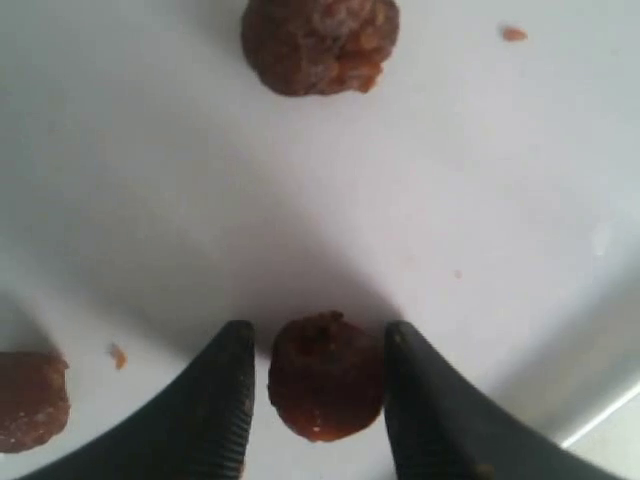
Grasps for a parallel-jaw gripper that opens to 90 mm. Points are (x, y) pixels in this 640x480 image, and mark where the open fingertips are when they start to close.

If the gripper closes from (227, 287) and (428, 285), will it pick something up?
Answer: No

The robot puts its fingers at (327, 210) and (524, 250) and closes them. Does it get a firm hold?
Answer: No

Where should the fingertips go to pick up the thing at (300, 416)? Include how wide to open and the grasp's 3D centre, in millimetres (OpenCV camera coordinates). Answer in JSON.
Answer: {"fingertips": [[228, 358], [421, 366]], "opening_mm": 47, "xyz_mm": [2, 34, 120]}

